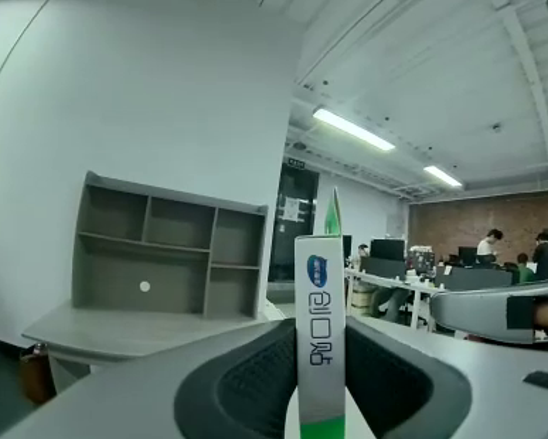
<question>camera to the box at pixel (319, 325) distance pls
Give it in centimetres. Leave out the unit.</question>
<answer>9.7</answer>
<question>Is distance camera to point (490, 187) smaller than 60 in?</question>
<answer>no</answer>
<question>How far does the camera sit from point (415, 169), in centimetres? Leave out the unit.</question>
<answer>364.7</answer>
